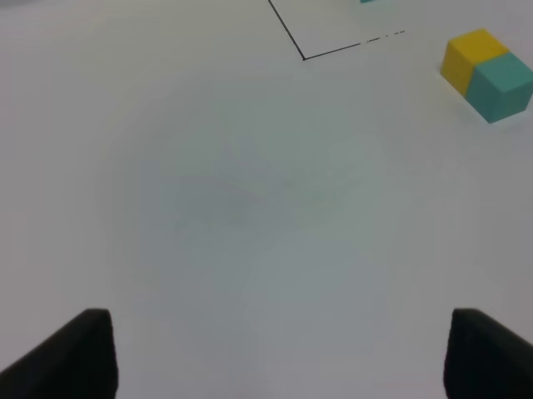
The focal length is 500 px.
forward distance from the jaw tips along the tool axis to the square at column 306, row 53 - 0.43 meters
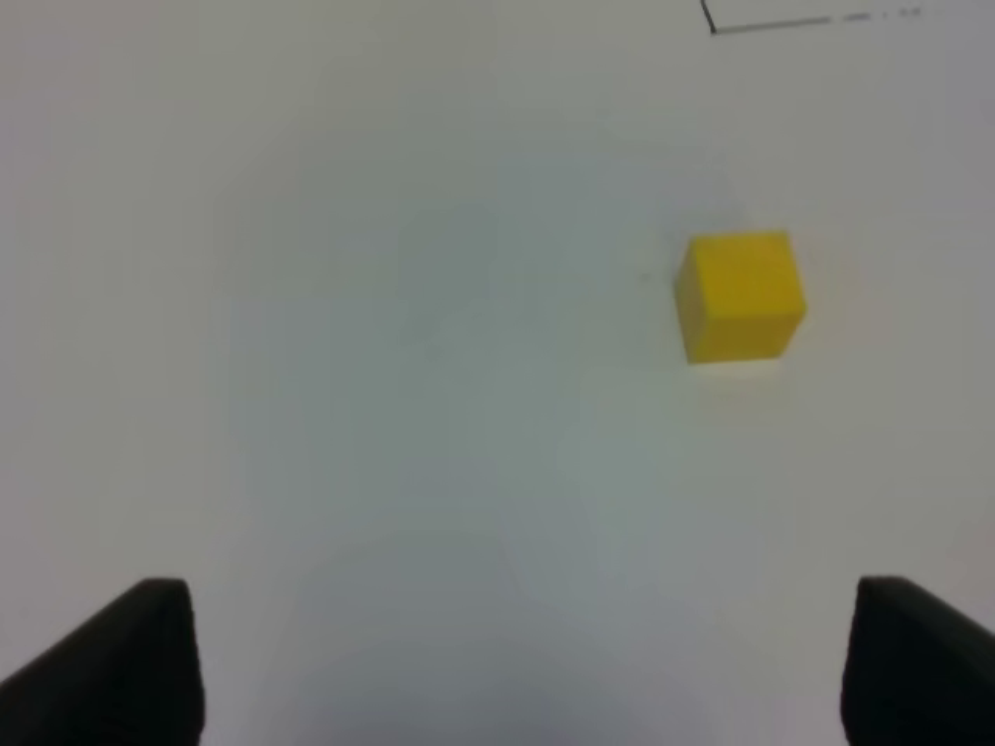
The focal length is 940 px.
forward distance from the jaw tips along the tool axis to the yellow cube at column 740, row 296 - 0.24 meters
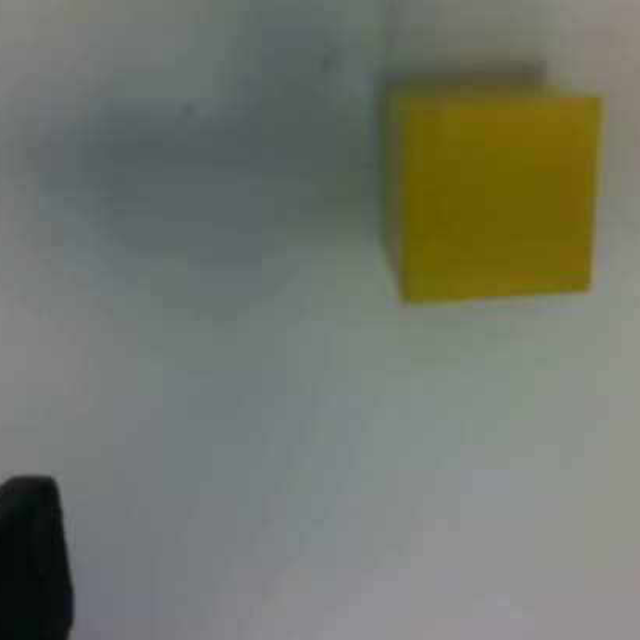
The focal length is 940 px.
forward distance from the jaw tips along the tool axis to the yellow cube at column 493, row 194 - 0.08 meters
